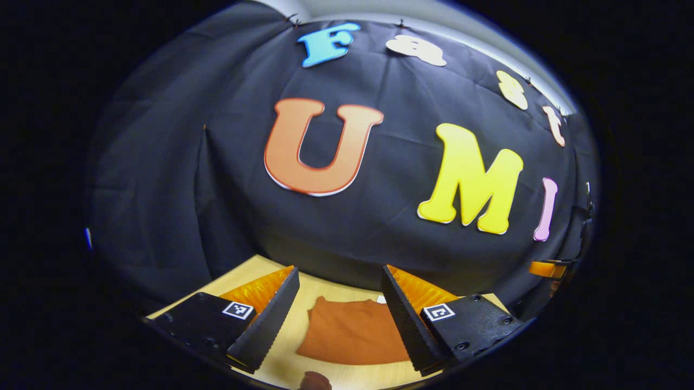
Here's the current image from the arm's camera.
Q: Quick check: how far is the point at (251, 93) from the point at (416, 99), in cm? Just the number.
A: 39.5
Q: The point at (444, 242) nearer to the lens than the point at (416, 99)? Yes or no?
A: no
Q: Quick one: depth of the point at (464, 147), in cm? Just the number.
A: 28.2
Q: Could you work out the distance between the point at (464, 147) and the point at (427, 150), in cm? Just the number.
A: 9.0
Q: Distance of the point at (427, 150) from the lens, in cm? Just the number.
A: 29.5
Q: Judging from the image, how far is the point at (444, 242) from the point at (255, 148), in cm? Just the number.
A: 48.2
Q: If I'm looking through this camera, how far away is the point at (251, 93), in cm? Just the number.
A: 31.2
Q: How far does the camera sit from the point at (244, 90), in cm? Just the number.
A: 30.6
